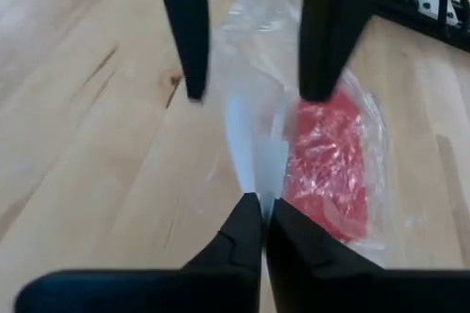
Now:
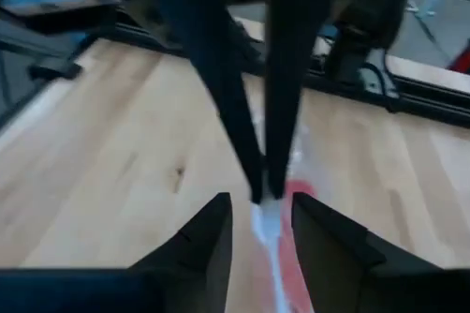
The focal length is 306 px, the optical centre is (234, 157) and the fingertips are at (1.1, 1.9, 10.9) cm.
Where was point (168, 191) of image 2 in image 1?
[159, 104]
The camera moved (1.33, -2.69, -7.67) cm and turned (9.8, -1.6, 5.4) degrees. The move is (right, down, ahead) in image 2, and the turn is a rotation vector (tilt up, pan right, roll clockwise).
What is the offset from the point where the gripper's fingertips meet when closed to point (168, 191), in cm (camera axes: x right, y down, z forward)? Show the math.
Same point in image 1: (159, 104)
Lens distortion: small
Corrected for the turn = (159, 104) rotated by (-9.8, 1.6, -5.4) degrees = (167, 164)
Shift in y = 164 - 191 = -27 px
Pixels from centre = 164 - 157 = 7 px
Depth = (focal length * move down - pixels from centre * move ahead) / shift = (306 * (-2.69) - 7 * (-7.67)) / (-27) = (-823.14 - (-53.69)) / (-27) = -769.45 / (-27) = 28.5 cm
Right of the camera = (x - centre x) * depth / focal length = (168 - 234) * 28.5 / 306 = -6.1 cm
Down from the camera = (y - centre y) * depth / focal length = (191 - 157) * 28.5 / 306 = 3.2 cm
From the fingertips = (right, down, depth) - fingertips = (-6.1, 3.2, 28.5) - (1.1, 1.9, 10.9) = (-7.2, 1.3, 17.6) cm
Between the fingers? no
